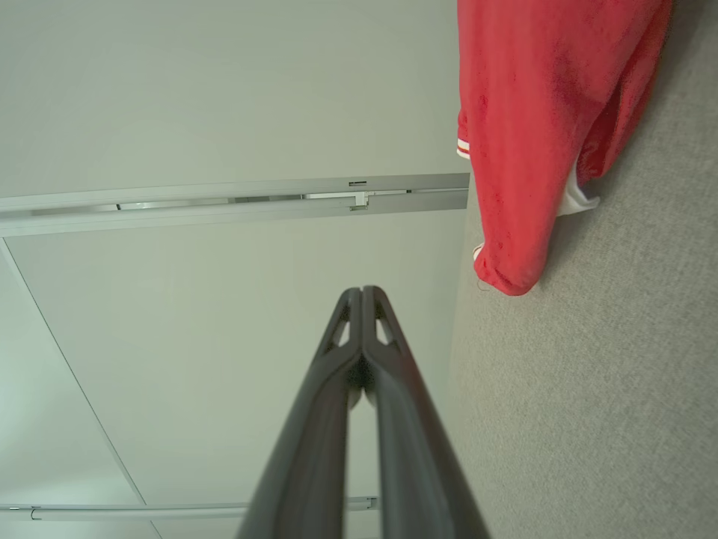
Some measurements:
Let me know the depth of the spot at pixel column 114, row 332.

Roughly 85.6 cm.

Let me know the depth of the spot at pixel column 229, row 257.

Roughly 78.3 cm.

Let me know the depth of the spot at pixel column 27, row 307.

Roughly 80.7 cm.

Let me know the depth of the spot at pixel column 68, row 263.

Roughly 76.7 cm.

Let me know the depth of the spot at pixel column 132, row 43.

Roughly 58.1 cm.

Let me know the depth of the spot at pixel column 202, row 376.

Roughly 93.3 cm.

